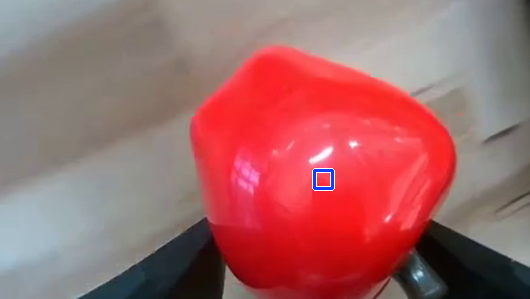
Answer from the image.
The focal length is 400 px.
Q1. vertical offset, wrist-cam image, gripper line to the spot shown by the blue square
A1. 1 inch up

